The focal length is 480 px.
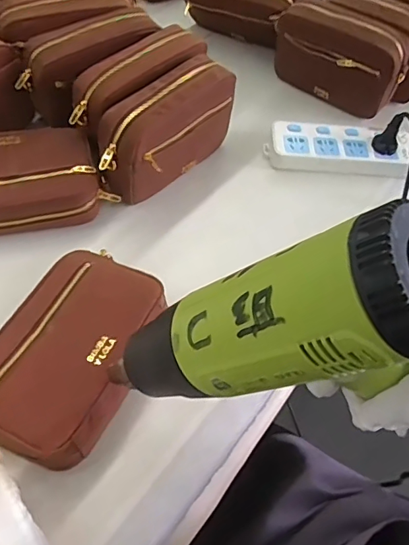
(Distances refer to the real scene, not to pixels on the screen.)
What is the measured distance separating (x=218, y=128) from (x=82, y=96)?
17.9 cm

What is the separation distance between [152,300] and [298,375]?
239mm

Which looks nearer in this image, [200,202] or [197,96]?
[197,96]

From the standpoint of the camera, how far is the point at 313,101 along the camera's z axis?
72.9 centimetres

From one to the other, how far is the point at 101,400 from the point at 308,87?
553 millimetres

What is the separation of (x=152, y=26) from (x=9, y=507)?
565mm

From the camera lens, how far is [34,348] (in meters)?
0.434

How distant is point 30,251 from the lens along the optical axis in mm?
577

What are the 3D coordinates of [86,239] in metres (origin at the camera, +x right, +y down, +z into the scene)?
(-0.142, -0.040, 0.581)

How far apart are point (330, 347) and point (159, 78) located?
435 mm

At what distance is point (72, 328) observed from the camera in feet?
1.459

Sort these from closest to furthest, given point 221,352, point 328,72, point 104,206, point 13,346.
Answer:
point 221,352 → point 13,346 → point 104,206 → point 328,72

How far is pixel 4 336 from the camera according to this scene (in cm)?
44.1

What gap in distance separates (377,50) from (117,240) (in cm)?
41.2

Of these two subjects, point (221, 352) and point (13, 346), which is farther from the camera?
point (13, 346)

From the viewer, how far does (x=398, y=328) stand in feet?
0.635

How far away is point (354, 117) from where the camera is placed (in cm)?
71.4

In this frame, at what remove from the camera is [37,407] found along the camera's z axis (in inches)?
15.93

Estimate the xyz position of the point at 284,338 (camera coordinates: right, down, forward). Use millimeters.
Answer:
(38, 31, 229)

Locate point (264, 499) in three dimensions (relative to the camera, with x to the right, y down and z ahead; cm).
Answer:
(7.2, 27.5, 59.4)

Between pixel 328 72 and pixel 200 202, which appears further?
pixel 328 72

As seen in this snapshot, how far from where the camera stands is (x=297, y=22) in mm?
656

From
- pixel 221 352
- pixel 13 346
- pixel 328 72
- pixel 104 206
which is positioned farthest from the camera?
pixel 328 72
